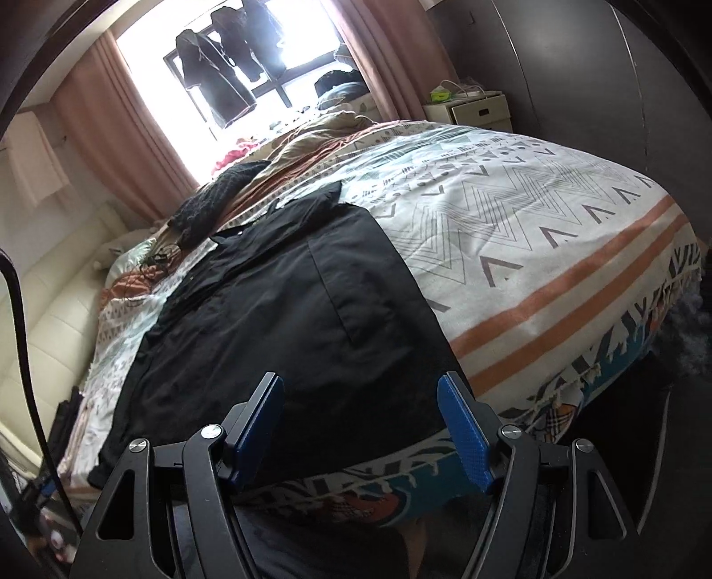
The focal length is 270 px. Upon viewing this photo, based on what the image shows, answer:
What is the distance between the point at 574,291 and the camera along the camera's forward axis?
189 millimetres

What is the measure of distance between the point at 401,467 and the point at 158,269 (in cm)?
127.1

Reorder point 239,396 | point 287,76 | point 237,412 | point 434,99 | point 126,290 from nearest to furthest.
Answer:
1. point 237,412
2. point 239,396
3. point 126,290
4. point 434,99
5. point 287,76

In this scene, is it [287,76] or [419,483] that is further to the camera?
[287,76]

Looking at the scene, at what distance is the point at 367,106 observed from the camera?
1.48 metres

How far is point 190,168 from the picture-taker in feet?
4.68

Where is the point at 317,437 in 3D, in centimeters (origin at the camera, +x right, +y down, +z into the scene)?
(-3.3, 10.4, 19.8)

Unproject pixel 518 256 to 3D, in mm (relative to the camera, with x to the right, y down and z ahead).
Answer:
(157, -48, 234)

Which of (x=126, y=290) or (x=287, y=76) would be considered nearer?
(x=126, y=290)

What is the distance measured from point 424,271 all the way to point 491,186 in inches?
7.70

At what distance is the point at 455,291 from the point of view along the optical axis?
0.776 feet

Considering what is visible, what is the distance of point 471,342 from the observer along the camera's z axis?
20.3cm

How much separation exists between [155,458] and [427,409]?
171 mm

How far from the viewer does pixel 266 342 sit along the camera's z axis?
277mm

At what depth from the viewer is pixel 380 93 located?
131.2 cm

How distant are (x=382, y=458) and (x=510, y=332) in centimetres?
14.6

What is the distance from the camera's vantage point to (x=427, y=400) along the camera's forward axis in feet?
0.61
